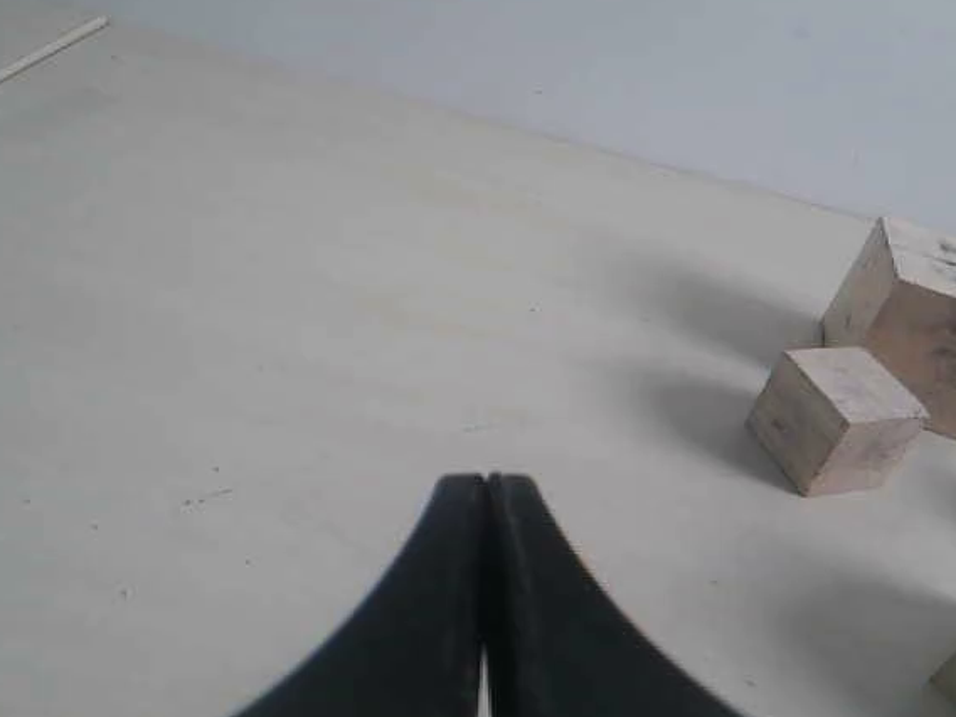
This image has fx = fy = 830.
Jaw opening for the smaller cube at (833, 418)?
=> Roughly 7.0 cm.
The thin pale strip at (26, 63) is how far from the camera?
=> Roughly 60.3 cm.
